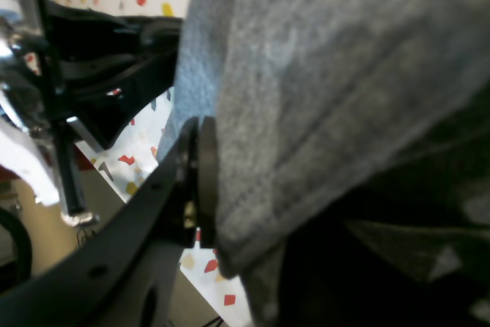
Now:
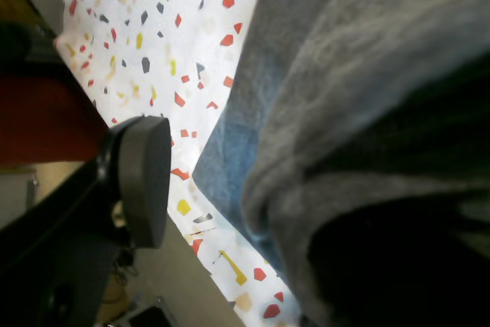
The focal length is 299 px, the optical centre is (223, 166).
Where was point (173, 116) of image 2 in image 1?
hidden
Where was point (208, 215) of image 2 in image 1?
hidden
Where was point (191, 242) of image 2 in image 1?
hidden
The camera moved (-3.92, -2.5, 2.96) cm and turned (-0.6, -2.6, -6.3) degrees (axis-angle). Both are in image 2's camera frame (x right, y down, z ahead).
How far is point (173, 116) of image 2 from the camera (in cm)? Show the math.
Match in image 1: hidden, so can't triangulate
Estimated depth ~ 24.9 cm
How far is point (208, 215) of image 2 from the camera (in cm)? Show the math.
Match in image 1: hidden, so can't triangulate
Estimated depth ~ 23.0 cm
